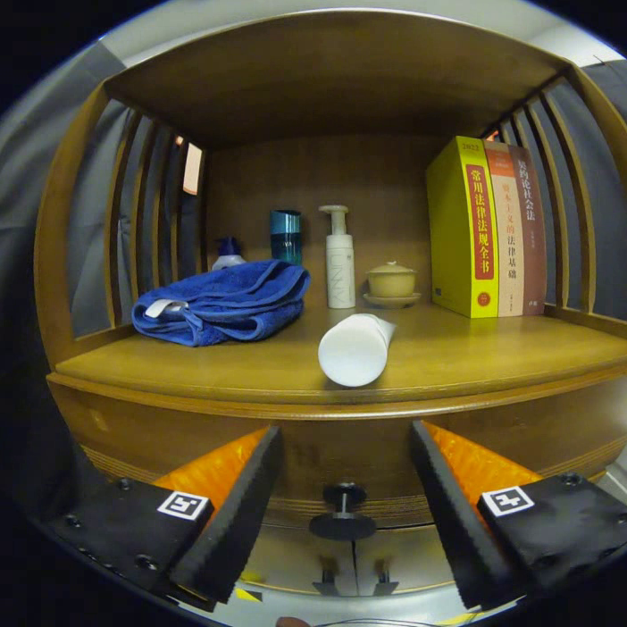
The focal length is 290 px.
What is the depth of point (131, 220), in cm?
29.1
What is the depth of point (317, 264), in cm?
51.0
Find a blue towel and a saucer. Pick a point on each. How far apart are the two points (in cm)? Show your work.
Blue towel: pixel (236, 302), depth ≈ 26.7 cm
Saucer: pixel (390, 302), depth ≈ 44.4 cm
Difference in the image plane ≈ 17.3 cm
Depth difference = 44.4 - 26.7 = 17.7 cm
Distance = √(difference in the image plane² + depth difference²) = √(17.3² + 17.7²) = 24.8 cm
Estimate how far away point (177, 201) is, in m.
0.390
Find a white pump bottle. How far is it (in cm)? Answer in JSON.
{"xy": [338, 241], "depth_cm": 46.6}
